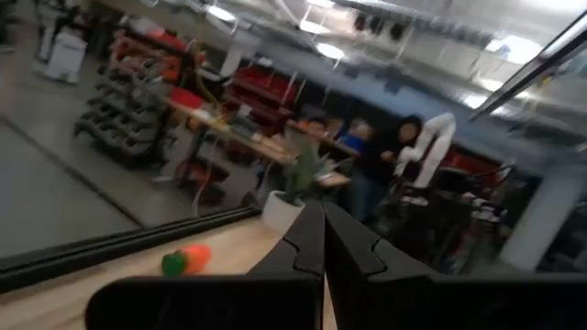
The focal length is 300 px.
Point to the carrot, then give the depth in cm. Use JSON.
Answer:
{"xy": [186, 259], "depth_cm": 42.1}

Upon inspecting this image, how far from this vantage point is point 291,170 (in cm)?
72.7

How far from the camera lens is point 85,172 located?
8.108 ft

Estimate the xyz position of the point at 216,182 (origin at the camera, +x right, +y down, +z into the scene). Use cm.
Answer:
(-84.9, 16.3, 321.0)

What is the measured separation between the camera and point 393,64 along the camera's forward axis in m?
4.284

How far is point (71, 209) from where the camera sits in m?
1.932

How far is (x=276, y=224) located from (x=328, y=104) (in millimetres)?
4037

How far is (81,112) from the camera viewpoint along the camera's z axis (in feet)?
11.922

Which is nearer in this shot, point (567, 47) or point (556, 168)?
point (567, 47)

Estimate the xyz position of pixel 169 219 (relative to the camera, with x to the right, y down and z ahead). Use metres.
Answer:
(-1.009, 0.413, 2.365)

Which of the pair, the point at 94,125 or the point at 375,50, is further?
the point at 375,50

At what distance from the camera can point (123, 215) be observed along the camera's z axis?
2118mm

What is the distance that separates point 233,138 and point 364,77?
2.746 m

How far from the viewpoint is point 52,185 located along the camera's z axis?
2093 mm

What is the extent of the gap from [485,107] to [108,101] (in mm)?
4467

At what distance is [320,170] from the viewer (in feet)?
2.480

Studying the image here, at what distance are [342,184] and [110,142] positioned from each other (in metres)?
2.269

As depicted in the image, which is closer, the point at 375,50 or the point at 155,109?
the point at 155,109
